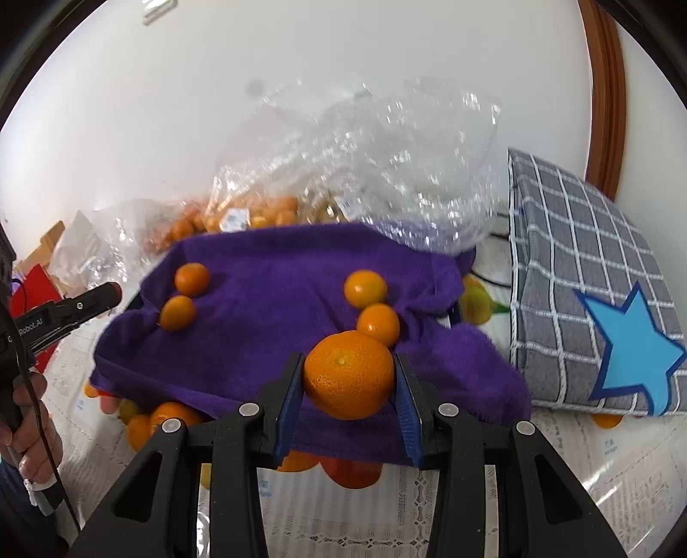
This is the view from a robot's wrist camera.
Question: The mandarin located at <349, 374> — depth? (Unit: cm) No need to be exact. Answer in a sentence.
Answer: The image puts the mandarin located at <349, 374> at a depth of 10 cm.

Question: For the log: distance between the towel located at <266, 343> and the mandarin located at <349, 374>? (Unit: cm) No need to be exact. Answer in a sentence.
Answer: distance from the towel located at <266, 343> to the mandarin located at <349, 374> is roughly 13 cm

Question: In this picture, how far from the camera is point <318, 202>? (Unit: cm) No need to be exact. Answer in a sentence.
Answer: The distance between the lens and point <318, 202> is 32 cm.

Question: Estimate how far from the lens point <472, 503> is. (Unit: cm) No need to be exact. Answer in a sentence.
Answer: Point <472, 503> has a depth from the camera of 4 cm.

Question: For this image, determine the depth of the towel located at <266, 343>. (Unit: cm) No need to be exact. Answer in a sentence.
Answer: The camera's distance to the towel located at <266, 343> comes out to 21 cm.

Question: What's the straight distance from point <405, 172> over to point <318, 202>? (Unit: cm) No need to be exact. Answer in a sentence.
Answer: Between point <405, 172> and point <318, 202>, the distance is 12 cm.

